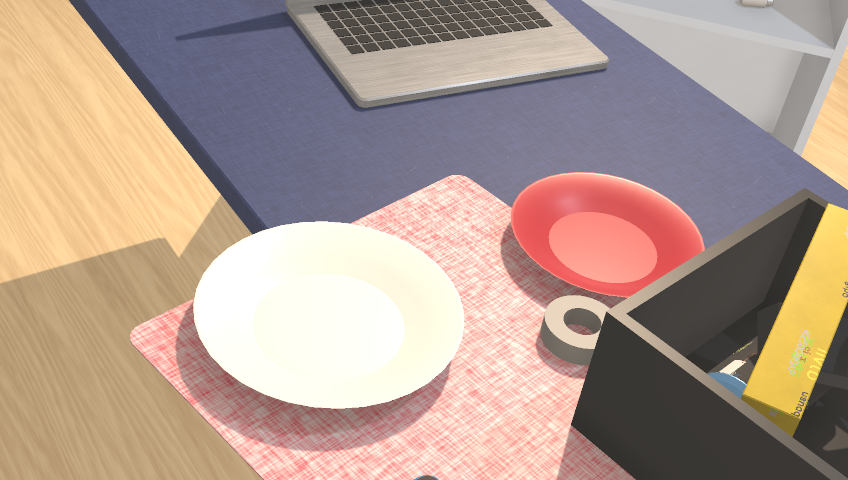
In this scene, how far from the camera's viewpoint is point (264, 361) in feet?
2.775

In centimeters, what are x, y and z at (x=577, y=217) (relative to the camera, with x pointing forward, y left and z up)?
(104.1, -14.5, 2.1)

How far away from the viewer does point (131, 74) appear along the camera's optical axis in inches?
46.43

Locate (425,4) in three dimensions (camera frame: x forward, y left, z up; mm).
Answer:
(1319, -2, 282)

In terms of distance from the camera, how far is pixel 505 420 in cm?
83.8

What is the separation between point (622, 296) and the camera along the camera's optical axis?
0.932 m

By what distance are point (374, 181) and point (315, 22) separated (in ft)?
0.941

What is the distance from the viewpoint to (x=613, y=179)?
3.497 feet

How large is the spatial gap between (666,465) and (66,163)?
1.822m

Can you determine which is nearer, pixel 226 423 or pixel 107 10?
pixel 226 423

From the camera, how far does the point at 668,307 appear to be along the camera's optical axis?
2.691ft

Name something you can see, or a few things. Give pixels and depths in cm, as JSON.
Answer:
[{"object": "box", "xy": [803, 327], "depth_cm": 76.6}, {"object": "laptop", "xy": [440, 45], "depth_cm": 124.9}]

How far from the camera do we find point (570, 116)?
3.902 ft

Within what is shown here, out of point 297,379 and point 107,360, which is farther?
point 107,360

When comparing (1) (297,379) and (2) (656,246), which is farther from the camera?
(2) (656,246)

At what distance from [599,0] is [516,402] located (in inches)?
44.27

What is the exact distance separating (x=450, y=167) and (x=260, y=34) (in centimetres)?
30.6

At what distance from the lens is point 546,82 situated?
1.239m
